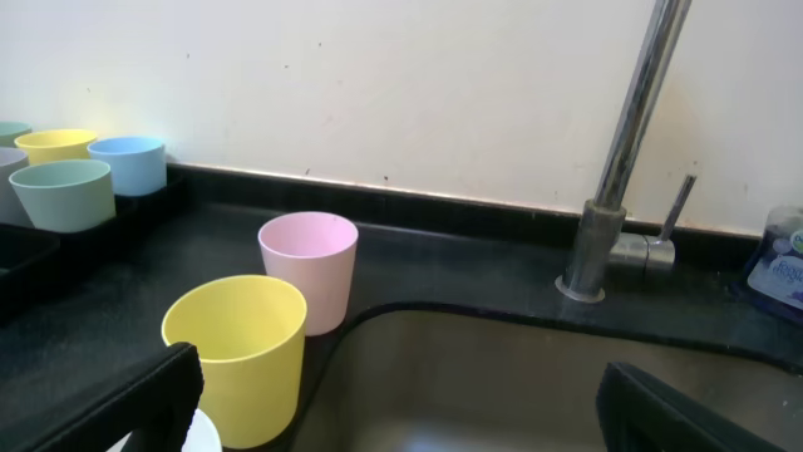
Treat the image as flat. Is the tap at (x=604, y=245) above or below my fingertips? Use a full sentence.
The tap at (x=604, y=245) appears above the fingertips in the image.
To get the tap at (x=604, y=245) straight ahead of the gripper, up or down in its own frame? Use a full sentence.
In the gripper's own frame, pointing straight at the tap at (x=604, y=245) requires the gripper to move down.
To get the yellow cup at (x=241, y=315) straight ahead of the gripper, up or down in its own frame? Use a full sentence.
In the gripper's own frame, the vertical direction toward the yellow cup at (x=241, y=315) is down.
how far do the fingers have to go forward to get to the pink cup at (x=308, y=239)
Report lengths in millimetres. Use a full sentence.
In the gripper's forward direction, the gap from the tips to the pink cup at (x=308, y=239) measures 227 millimetres.
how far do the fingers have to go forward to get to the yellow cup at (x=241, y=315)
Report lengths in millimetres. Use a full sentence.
In the gripper's forward direction, the gap from the tips to the yellow cup at (x=241, y=315) measures 134 millimetres.
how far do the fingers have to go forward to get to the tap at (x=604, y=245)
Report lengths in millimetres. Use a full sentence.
In the gripper's forward direction, the gap from the tips to the tap at (x=604, y=245) measures 254 millimetres.
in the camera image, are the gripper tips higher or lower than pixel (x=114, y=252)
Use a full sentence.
In the camera image, the gripper tips appear lower than pixel (x=114, y=252).
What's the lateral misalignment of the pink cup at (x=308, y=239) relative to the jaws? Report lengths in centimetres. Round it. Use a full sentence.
To line the gripper up with the pink cup at (x=308, y=239), it needs to move 8 centimetres to the left.
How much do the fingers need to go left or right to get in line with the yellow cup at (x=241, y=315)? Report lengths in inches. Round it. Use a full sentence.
Measured left/right from the fingertips, the yellow cup at (x=241, y=315) sits 4 inches to the left.
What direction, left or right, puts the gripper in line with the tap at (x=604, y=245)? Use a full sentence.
To reach the tap at (x=604, y=245), the hand has to go right.
